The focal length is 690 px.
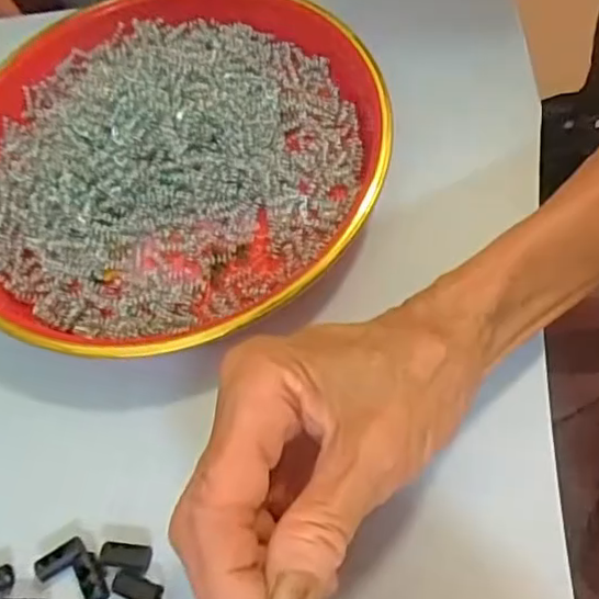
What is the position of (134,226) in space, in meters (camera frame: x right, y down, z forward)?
(-0.078, -0.035, 0.336)

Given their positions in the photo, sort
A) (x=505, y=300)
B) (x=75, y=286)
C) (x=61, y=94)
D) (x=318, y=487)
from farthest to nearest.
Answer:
(x=61, y=94) > (x=75, y=286) > (x=505, y=300) > (x=318, y=487)

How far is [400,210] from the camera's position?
33.5cm

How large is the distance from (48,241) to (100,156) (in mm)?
47

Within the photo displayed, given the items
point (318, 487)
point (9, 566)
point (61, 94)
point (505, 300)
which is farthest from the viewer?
point (61, 94)

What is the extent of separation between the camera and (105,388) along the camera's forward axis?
1.027 ft

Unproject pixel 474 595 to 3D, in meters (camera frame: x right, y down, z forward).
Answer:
(0.063, 0.107, 0.248)

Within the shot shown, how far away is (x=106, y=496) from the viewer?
29.3 centimetres

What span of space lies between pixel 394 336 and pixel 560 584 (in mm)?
113

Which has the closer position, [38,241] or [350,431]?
[350,431]

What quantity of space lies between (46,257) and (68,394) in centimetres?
6.7

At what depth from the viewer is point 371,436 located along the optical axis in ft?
0.67

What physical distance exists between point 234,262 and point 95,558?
0.447 ft

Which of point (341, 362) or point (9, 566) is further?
point (9, 566)

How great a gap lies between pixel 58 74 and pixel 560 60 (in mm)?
1212

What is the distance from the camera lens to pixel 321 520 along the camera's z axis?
0.20m

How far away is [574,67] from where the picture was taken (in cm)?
134.8

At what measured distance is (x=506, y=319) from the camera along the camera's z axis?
0.817 feet

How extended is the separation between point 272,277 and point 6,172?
15.9 cm

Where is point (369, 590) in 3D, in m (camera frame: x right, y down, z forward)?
(0.025, 0.105, 0.250)

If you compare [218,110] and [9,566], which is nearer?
[9,566]

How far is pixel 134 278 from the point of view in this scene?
12.96 inches

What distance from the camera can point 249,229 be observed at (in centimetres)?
33.2
